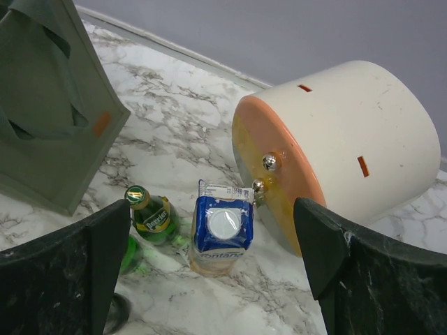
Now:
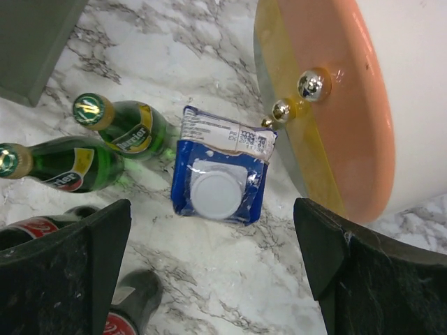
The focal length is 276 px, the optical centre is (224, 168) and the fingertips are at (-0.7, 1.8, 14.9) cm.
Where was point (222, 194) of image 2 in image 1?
[228, 222]
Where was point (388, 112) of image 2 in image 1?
[311, 168]
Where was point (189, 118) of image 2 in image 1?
[203, 185]
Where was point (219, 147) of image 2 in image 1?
[222, 197]
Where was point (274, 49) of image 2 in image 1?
[248, 154]
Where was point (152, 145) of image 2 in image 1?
[169, 227]
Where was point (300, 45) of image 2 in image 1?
[260, 144]
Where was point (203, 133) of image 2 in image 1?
[212, 191]
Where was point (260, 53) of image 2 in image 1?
[240, 158]
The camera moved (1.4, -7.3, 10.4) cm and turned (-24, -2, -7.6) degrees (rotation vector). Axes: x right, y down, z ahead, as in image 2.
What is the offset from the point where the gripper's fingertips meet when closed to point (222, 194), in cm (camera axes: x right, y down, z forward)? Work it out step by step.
Same point in image 1: (228, 222)
Lens distortion: small
Corrected for the turn = (228, 222) rotated by (24, 2, 7.6) degrees = (238, 106)
Shift in y = 106 − 194 = -88 px
Pixels from centre = 106 − 168 = -62 px
Depth = (focal length × move down − pixels from centre × move ahead) / shift = (276 × (-7.3) − (-62) × 10.4) / (-88) = (-2014.8 − (-644.8)) / (-88) = -1370 / (-88) = 15.6 cm
Right of the camera = (x − centre x) × depth / focal length = (222 − 224) × 15.6 / 276 = -0.1 cm
Down from the camera = (y − centre y) × depth / focal length = (194 − 168) × 15.6 / 276 = 1.5 cm
From the fingertips = (right, down, depth) − fingertips = (-0.1, 1.5, 15.6) − (-0.7, 1.8, 14.9) = (0.6, -0.3, 0.7) cm
Would the fingertips close on that exact spot? maybe
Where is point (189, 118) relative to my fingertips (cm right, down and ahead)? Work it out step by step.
Same point in image 1: (203, 185)
Lens distortion: small
Corrected for the turn = (203, 185) rotated by (24, 2, 7.6) degrees = (218, 63)
Shift in y = 63 − 118 = -55 px
Pixels from centre = 63 − 168 = -105 px
Depth = (focal length × move down − pixels from centre × move ahead) / shift = (276 × (-7.3) − (-105) × 10.4) / (-55) = (-2014.8 − (-1092)) / (-55) = -922.8 / (-55) = 16.8 cm
Right of the camera = (x − centre x) × depth / focal length = (189 − 224) × 16.8 / 276 = -2.1 cm
Down from the camera = (y − centre y) × depth / focal length = (118 − 168) × 16.8 / 276 = -3.0 cm
From the fingertips = (right, down, depth) − fingertips = (-2.1, -3.0, 16.8) − (-0.7, 1.8, 14.9) = (-1.4, -4.8, 1.9) cm
Would the fingertips close on that exact spot? no
